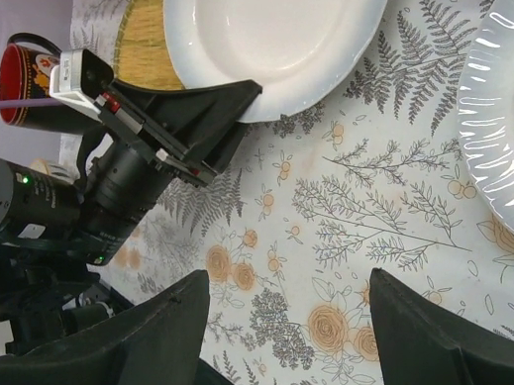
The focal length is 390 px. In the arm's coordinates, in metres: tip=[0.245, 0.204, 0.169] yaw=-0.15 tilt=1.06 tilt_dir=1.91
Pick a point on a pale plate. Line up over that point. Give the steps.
Pale plate: pixel (295, 40)
Going straight down, the gripper lands at: (436, 258)
Offset right in the image ≈ -0.105 m
Offset up in the image ≈ 0.175 m
Image right, in the arm's axes = (cos(yaw), sin(yaw)) = (cos(-0.15), sin(-0.15)) = (0.989, -0.149)
Image up, in the arm's axes = (-sin(yaw), cos(yaw)) = (0.149, 0.989)
Move = offset right · image right + offset up · image up = -0.105 · (0.989, -0.149) + 0.175 · (0.149, 0.989) = (-0.078, 0.189) m
Target = tip + move = (0.245, 0.204) + (-0.078, 0.189) = (0.167, 0.393) m
Distance to move = √((-0.078)² + 0.189²) = 0.204 m
Lined up before moving (within 0.02 m)? 0.204 ≥ 0.02, so no
